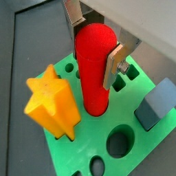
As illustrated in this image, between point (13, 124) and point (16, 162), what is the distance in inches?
2.82

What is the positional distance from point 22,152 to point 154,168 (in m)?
0.283

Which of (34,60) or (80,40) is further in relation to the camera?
(34,60)

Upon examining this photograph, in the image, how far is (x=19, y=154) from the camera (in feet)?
0.804

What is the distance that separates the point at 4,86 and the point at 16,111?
0.068 metres

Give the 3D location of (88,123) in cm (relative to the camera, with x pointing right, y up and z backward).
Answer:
(0.5, -5.0, -20.8)

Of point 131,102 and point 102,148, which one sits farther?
point 131,102

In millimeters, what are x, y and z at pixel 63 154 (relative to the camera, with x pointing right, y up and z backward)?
(-40, -88, -192)

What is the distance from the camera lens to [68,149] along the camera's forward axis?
0.635 ft

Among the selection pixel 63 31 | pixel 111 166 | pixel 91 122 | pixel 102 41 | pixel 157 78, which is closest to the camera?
pixel 102 41

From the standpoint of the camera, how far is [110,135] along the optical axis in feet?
0.736

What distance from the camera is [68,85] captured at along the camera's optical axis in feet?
0.417

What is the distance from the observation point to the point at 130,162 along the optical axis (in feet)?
0.579

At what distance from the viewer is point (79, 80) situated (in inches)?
9.73

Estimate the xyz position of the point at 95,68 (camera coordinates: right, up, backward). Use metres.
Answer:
(0.011, 0.017, -0.121)

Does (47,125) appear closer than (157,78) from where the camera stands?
Yes

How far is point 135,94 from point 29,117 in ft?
0.846

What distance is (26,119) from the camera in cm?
27.7

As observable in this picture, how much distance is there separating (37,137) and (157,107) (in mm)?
252

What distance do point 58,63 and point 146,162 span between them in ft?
0.839

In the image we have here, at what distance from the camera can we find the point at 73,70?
260mm

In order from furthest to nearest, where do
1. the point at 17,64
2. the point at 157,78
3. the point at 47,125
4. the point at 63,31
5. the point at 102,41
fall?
the point at 63,31 > the point at 17,64 > the point at 157,78 > the point at 47,125 > the point at 102,41

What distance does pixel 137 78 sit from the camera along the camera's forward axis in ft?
0.770
